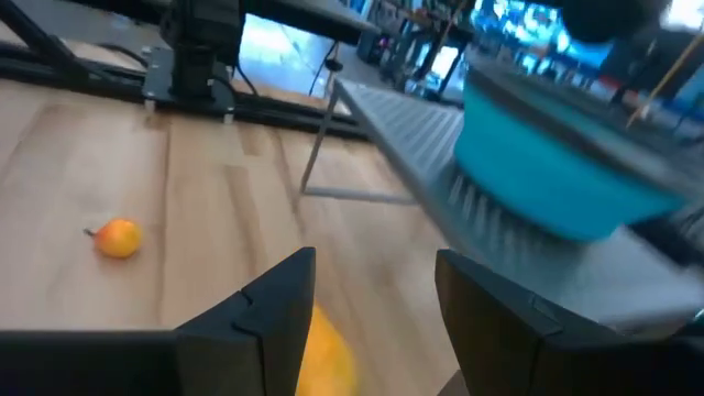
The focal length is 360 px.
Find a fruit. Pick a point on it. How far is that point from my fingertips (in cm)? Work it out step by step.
Where the fingertips would meet: pixel (383, 261), depth ≈ 10.9 cm
Fruit: pixel (118, 235), depth ≈ 28.9 cm
Ahead = object depth − fingertip depth = 28.9 − 10.9 = 18.0 cm
Right of the fingertips ≈ -19.8 cm
Down from the fingertips ≈ 1.0 cm
Straight-line distance = √(ahead² + right² + down²) = √(18.0² + (-19.8)² + 1.0²) = 26.8 cm
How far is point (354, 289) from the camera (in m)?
0.368
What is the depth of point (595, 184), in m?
0.206
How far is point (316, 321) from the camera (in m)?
0.258
